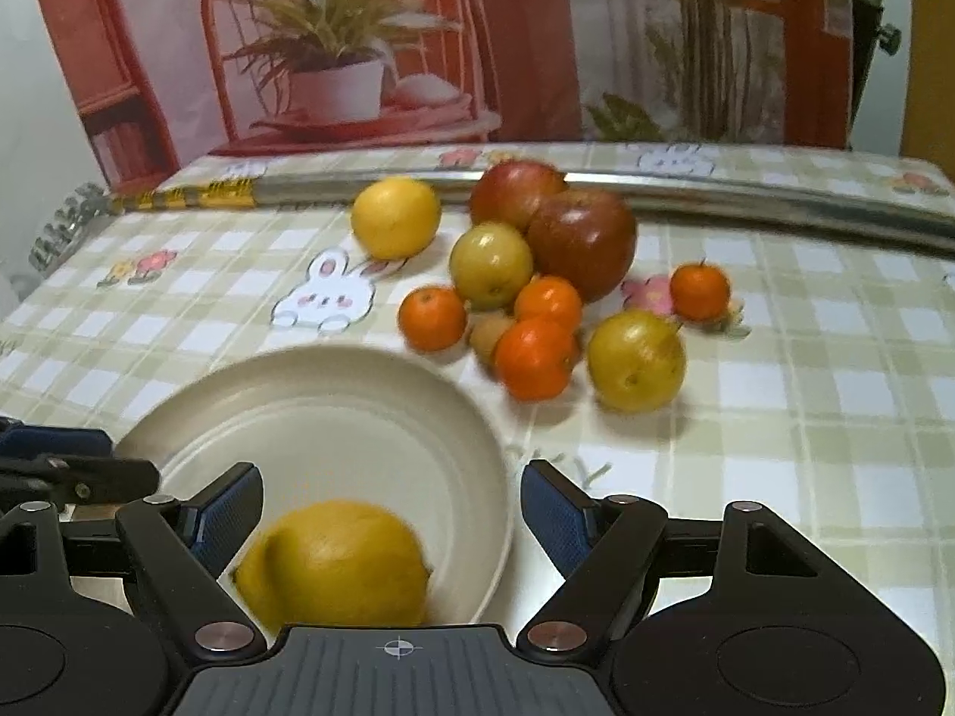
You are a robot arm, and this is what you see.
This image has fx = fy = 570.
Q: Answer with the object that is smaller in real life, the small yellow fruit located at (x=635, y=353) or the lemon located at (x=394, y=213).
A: The small yellow fruit.
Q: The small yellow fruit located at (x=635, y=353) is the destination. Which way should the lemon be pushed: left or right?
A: Right.
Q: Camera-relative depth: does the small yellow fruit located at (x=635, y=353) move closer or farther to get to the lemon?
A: Farther.
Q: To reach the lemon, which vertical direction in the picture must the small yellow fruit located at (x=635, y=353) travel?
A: Up.
